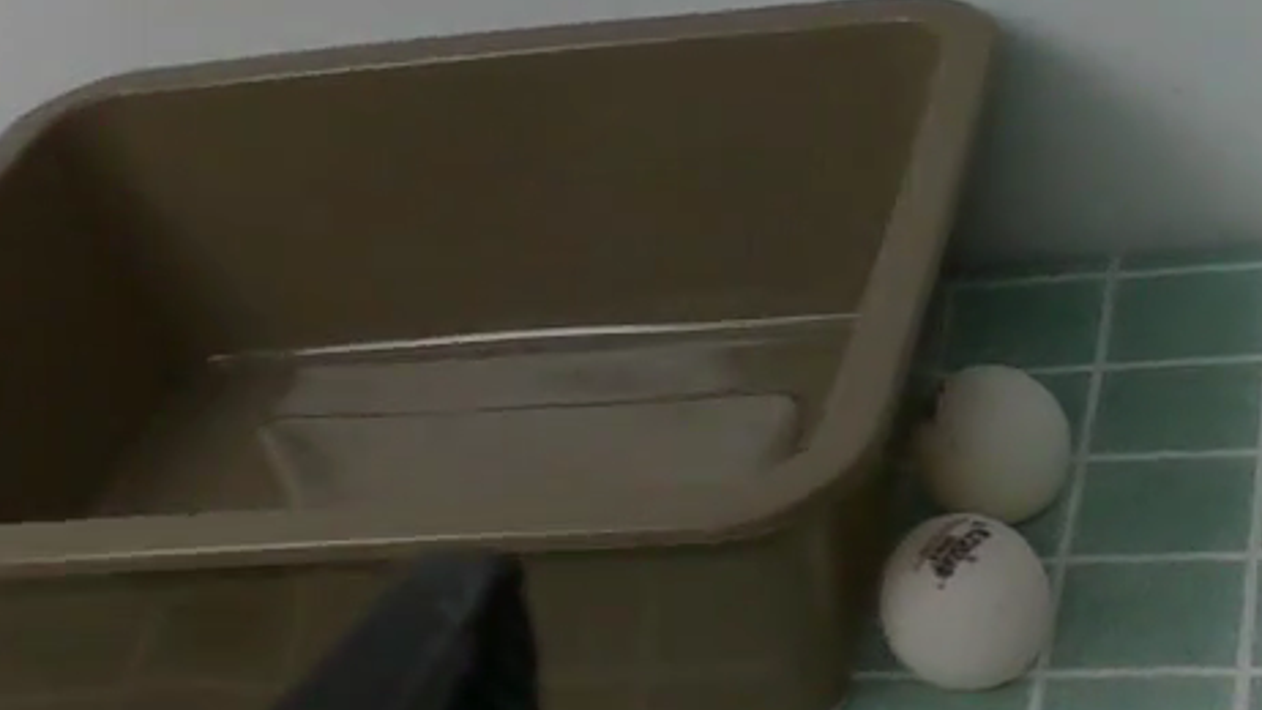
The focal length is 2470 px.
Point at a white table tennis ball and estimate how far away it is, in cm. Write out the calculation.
Location: (968, 602)
Endpoints: (965, 514), (965, 689)
Span in pixels = 689 - 514 = 175 px
Physical span ~ 3.9 cm
Depth = focal length * physical span / span in pixels = 2470 * 3.9 / 175 = 55.0 cm
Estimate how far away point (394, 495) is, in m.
0.699
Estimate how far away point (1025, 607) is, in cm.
56.6
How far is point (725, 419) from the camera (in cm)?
69.7
